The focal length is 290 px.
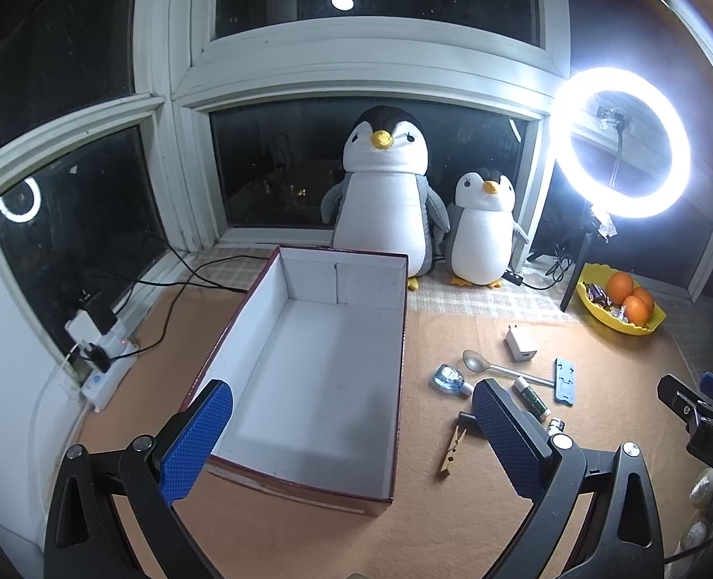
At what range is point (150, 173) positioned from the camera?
44.8 centimetres

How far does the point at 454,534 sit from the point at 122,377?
493 millimetres

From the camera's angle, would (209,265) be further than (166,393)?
Yes

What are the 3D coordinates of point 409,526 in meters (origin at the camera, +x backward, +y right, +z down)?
(-0.207, 0.053, 0.234)

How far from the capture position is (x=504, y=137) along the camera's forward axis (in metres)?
0.436

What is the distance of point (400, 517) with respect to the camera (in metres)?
0.216

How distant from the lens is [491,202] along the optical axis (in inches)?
16.43

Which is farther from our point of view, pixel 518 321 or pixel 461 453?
pixel 518 321

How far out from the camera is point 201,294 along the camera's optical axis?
1.578ft

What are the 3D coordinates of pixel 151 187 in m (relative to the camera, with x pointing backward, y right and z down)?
(-0.467, -0.437, -0.223)

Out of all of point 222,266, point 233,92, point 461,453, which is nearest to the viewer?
point 461,453

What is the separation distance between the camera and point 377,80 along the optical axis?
14.43 inches

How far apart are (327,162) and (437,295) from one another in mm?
332

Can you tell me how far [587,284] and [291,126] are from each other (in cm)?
69.9

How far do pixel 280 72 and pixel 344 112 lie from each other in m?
0.143

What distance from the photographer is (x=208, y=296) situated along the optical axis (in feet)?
1.563

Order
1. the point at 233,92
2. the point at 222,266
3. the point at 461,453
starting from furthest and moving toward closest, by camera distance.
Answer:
1. the point at 222,266
2. the point at 233,92
3. the point at 461,453

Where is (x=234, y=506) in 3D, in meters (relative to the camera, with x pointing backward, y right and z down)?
(-0.214, -0.127, 0.226)

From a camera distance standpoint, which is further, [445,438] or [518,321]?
[518,321]

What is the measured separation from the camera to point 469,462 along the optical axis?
26.0cm

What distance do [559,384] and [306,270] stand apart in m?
0.423

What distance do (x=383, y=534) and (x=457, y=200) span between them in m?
0.486

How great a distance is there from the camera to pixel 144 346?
0.376m
